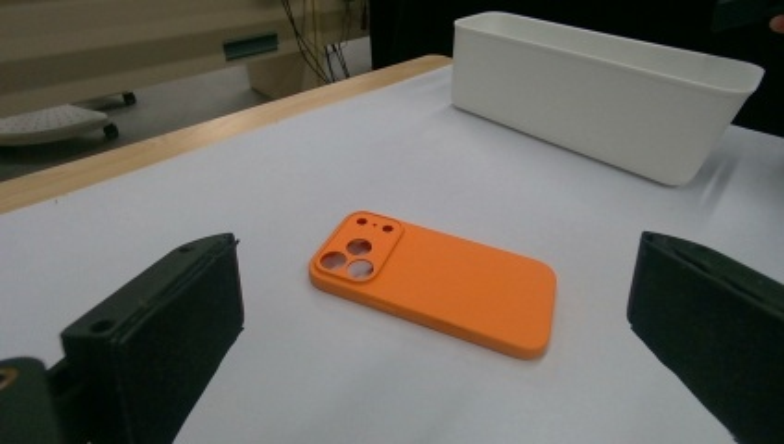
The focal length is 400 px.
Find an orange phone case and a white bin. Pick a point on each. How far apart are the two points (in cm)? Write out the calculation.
Orange phone case: at (459, 285), depth: about 25.0 cm
White bin: at (629, 100), depth: about 34.8 cm
Gap in the image plane: about 22.1 cm
Depth gap = 34.8 - 25.0 = 9.8 cm
Straight-line distance = sqrt(gap in the image plane^2 + depth gap^2) = sqrt(22.1^2 + 9.8^2) = 24.2 cm
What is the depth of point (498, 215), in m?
0.33
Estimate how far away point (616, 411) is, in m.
0.20
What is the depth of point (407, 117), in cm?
46.4
